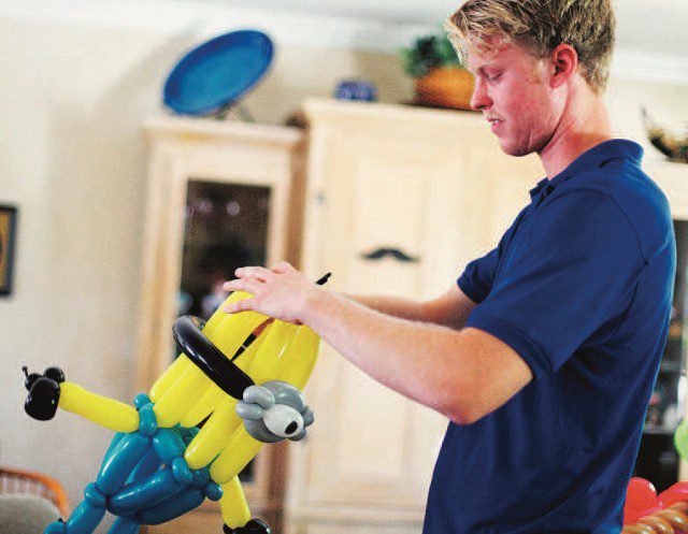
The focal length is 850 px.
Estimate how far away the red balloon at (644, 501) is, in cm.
163.2
